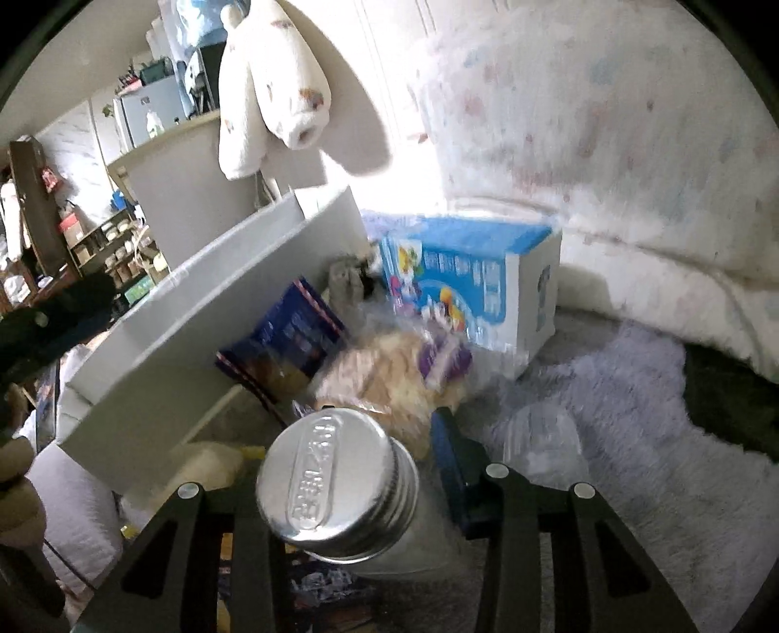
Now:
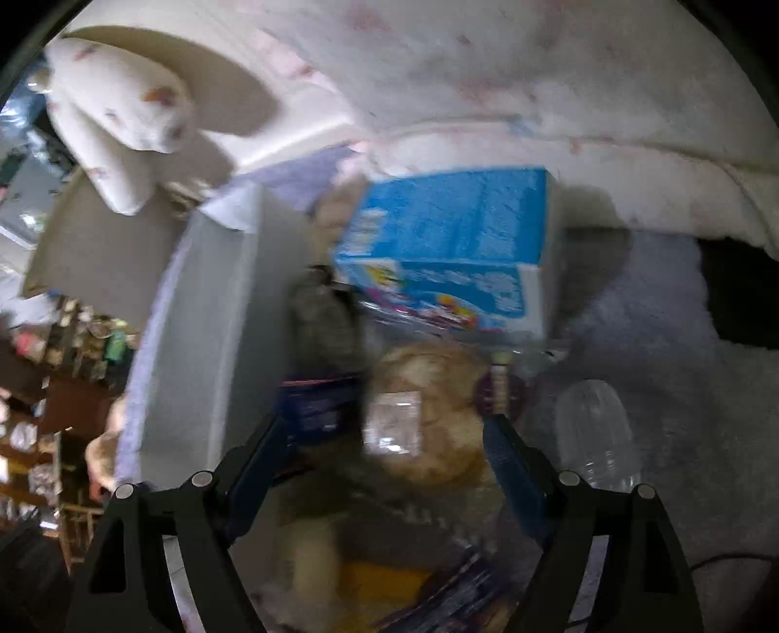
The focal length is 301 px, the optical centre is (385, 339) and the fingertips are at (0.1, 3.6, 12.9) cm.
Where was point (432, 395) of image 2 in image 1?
[391, 359]
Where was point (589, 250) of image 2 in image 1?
[578, 326]
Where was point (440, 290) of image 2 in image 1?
[445, 280]
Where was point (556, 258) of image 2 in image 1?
[544, 302]
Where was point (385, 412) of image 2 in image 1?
[348, 361]
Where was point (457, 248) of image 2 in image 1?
[467, 244]
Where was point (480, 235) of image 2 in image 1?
[487, 240]
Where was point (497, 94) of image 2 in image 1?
[542, 188]
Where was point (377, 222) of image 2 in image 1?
[419, 228]
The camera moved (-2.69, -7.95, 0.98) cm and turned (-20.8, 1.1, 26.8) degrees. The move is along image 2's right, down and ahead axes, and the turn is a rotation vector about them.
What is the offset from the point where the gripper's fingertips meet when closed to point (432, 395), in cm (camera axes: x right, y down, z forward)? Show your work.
Same point in image 1: (391, 359)
Lens distortion: small
Corrected for the turn = (391, 359) rotated by (20.8, -1.1, -26.8) degrees = (368, 247)
Parallax in y = 247 − 395 = -148 px
Pixels from centre = 247 − 339 = -92 px
Depth = (focal length × move down − pixels from centre × move ahead) ÷ parallax = (301 × (-7.95) − (-92) × 0.98) ÷ (-148) = (-2392.95 − (-90.16)) ÷ (-148) = -2302.79 ÷ (-148) = 15.6 cm
Right of the camera = (x − centre x) × depth ÷ focal length = (432 − 385) × 15.6 ÷ 301 = 2.4 cm
Down from the camera = (y − centre y) × depth ÷ focal length = (395 − 339) × 15.6 ÷ 301 = 2.9 cm
Offset = (right, down, depth) − fingertips = (2.4, 2.9, 15.6) − (0.1, 3.6, 12.9) = (2.3, -0.7, 2.7) cm
Between the fingers? no
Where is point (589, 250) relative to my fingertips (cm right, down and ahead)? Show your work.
Same point in image 1: (578, 326)
Lens distortion: significant, but it mostly cancels in the depth
Corrected for the turn = (578, 326) rotated by (20.8, -1.1, -26.8) degrees = (540, 114)
Parallax in y = 114 − 250 = -136 px
Pixels from centre = 114 − 339 = -225 px
Depth = (focal length × move down − pixels from centre × move ahead) ÷ parallax = (301 × (-7.95) − (-225) × 0.98) ÷ (-136) = (-2392.95 − (-220.5)) ÷ (-136) = -2172.45 ÷ (-136) = 16.0 cm
Right of the camera ≈ 13.6 cm
Down from the camera ≈ -5.9 cm
Offset = (right, down, depth) − fingertips = (13.6, -5.9, 16.0) − (0.1, 3.6, 12.9) = (13.5, -9.5, 3.1) cm
Between the fingers? no
